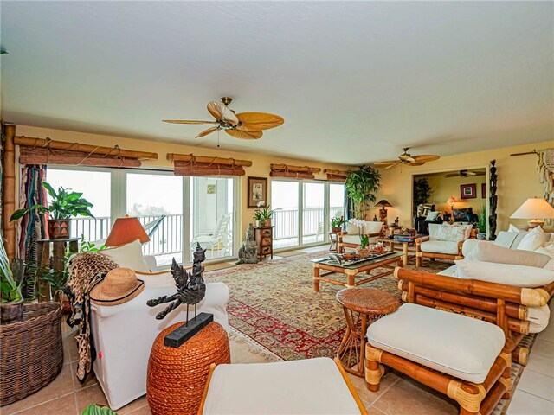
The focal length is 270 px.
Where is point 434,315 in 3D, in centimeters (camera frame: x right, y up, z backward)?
(102, -70, -173)

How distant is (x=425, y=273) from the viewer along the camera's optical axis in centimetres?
203

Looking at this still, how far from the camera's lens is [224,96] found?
8.77 ft

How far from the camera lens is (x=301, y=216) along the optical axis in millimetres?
6934

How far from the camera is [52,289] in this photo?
111 inches

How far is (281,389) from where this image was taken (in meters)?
1.09

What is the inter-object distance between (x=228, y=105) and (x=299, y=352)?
246cm

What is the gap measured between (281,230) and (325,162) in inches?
86.2

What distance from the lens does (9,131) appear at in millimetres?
3330

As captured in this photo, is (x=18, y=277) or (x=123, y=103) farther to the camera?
(x=123, y=103)

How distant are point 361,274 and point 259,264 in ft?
6.30

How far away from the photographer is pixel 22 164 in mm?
3445

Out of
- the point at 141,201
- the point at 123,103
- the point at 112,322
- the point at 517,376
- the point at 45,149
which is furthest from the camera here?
the point at 141,201

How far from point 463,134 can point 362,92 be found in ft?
8.78

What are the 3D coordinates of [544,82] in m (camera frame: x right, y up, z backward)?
(2.40, 1.13, -2.41)

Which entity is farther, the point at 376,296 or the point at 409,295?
the point at 409,295

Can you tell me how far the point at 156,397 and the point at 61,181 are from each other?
378 cm

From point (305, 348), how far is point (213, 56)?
7.76ft

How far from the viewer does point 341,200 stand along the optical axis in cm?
812

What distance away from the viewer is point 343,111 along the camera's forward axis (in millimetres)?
3141

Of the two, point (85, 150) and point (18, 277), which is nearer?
point (18, 277)

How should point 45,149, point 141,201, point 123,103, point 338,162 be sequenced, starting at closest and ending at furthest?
point 123,103
point 45,149
point 141,201
point 338,162

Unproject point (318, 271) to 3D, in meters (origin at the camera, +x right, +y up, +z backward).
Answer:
(0.56, -0.86, -3.63)
